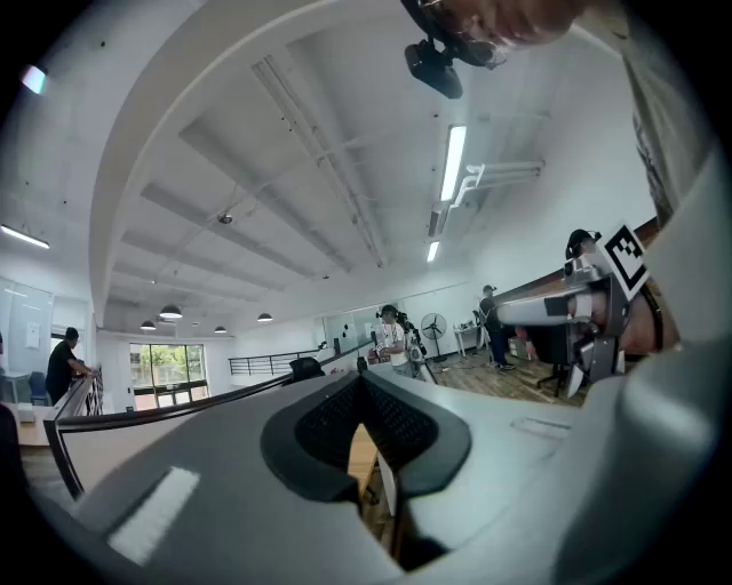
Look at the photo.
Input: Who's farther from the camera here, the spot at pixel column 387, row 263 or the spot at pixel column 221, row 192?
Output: The spot at pixel column 387, row 263.
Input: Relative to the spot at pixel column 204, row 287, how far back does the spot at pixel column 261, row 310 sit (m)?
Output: 2.0 m.
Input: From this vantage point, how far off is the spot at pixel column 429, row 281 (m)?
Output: 5.7 m.
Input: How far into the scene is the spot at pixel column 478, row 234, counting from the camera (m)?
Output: 4.4 m.
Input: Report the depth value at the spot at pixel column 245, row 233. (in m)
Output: 3.3 m.
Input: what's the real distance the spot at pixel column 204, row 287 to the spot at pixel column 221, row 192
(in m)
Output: 4.1 m.
